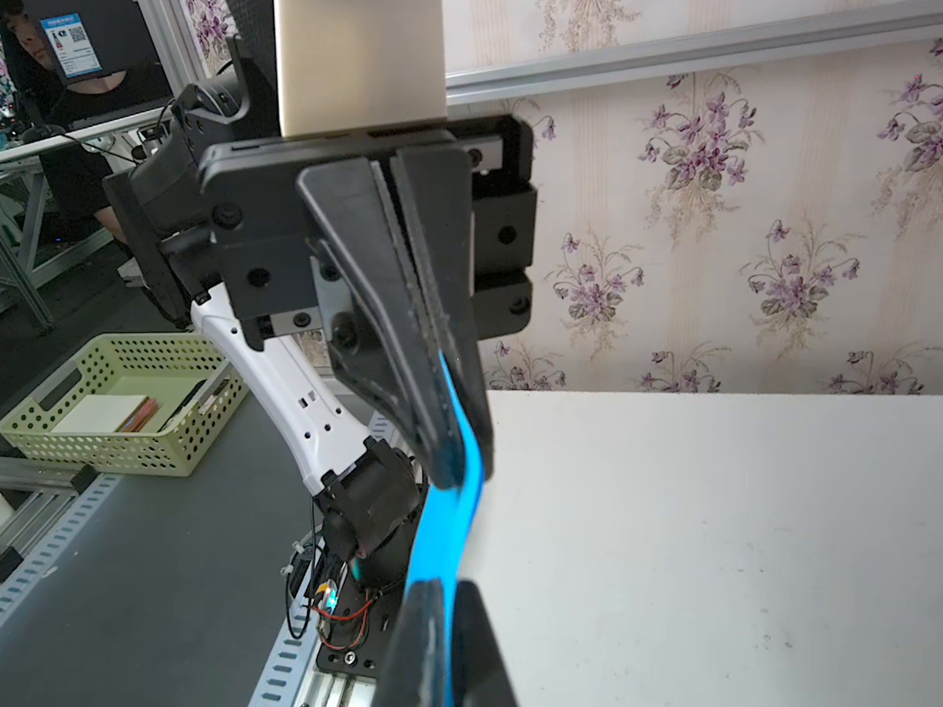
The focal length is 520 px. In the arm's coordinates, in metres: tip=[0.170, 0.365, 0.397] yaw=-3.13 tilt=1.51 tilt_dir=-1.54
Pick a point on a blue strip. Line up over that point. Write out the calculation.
Blue strip: at (450, 506)
Where the gripper would land: (435, 609)
Gap right in the image: about 0.004 m
Gap up in the image: about 0.012 m
Image right, in the arm's axes = (cos(yaw), sin(yaw)) = (cos(-3.13), sin(-3.13)) = (-1.000, -0.012)
Image up, in the arm's axes = (-sin(yaw), cos(yaw)) = (0.012, -1.000)
Move = gap right * image right + gap up * image up = 0.004 * (-1.000, -0.012) + 0.012 * (0.012, -1.000) = (-0.004, -0.012) m
New position = tip + move = (0.170, 0.365) + (-0.004, -0.012) = (0.166, 0.353) m
Length of the move = sqrt((-0.004)^2 + (-0.012)^2) = 0.013 m
Lined up before the move (within 0.02 m)? 0.013 < 0.02, so yes
